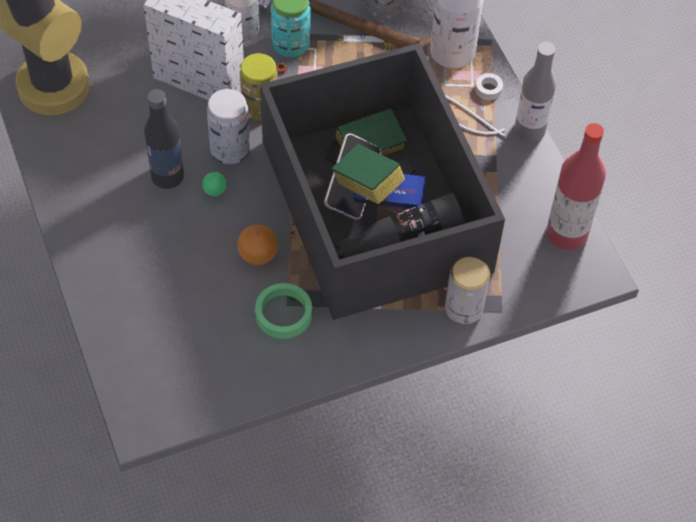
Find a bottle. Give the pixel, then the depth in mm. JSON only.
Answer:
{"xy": [406, 226], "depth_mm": 2535}

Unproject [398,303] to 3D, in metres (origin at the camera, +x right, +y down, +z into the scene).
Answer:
(0.087, 0.073, 2.580)

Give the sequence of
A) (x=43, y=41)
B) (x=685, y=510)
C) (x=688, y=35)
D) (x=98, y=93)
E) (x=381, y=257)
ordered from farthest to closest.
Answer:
1. (x=688, y=35)
2. (x=685, y=510)
3. (x=98, y=93)
4. (x=43, y=41)
5. (x=381, y=257)

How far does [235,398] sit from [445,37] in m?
0.81

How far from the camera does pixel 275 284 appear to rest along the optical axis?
2.57 m

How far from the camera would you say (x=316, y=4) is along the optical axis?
9.533 feet

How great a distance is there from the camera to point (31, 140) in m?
2.75

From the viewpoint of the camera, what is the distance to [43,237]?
103.78 inches

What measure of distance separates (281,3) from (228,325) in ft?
2.08

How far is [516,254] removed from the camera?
103.92 inches

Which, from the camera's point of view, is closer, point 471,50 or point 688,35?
point 471,50

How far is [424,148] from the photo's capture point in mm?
2754

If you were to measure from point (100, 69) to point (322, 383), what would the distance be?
0.79 metres

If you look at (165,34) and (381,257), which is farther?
(165,34)

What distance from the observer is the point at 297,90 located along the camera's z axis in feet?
8.68

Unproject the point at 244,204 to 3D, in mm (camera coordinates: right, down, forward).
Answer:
(-187, -101, 2683)

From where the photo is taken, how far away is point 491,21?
3864 millimetres

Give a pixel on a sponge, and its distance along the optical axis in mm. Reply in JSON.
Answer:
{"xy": [368, 173], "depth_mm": 2527}

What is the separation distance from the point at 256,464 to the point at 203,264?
71.8 cm
